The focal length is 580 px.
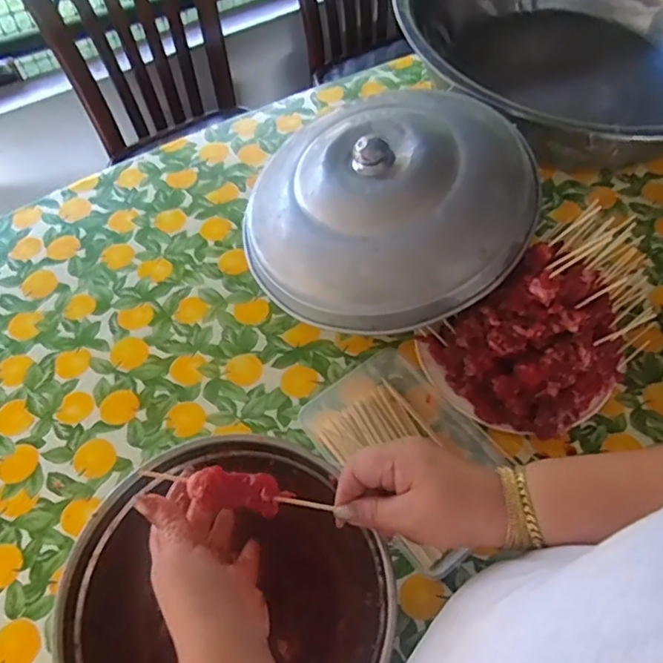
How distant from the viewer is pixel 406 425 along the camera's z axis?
2.286ft

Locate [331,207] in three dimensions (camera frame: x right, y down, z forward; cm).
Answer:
(0.0, -13.9, 64.4)

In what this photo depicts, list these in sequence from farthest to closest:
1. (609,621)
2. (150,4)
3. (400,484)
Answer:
(150,4), (400,484), (609,621)

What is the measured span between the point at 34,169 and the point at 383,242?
1139 millimetres

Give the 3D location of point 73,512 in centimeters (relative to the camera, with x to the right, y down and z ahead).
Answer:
(-29.5, 20.6, 65.6)

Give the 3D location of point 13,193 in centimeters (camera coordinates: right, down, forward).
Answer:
(-80.3, -34.8, 145.4)

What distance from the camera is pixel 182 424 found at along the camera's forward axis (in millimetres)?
705

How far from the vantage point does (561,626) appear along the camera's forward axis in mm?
252

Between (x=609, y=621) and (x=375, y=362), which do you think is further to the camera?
(x=375, y=362)

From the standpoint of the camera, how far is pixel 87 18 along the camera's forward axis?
3.968ft

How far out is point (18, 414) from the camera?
2.349 ft

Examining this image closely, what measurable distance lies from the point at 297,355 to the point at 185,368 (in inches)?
5.82

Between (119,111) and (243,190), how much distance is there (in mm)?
624

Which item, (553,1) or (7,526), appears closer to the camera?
(7,526)

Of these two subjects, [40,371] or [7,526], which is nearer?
[7,526]

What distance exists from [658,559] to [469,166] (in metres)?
0.505

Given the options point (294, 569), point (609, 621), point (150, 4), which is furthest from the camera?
point (150, 4)

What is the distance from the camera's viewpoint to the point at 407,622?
599mm

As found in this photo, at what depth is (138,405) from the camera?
72.3 cm

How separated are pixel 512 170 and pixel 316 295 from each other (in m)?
0.275

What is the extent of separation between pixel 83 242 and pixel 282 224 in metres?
0.354

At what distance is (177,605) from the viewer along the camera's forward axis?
0.368 m

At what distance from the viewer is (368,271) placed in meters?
0.639
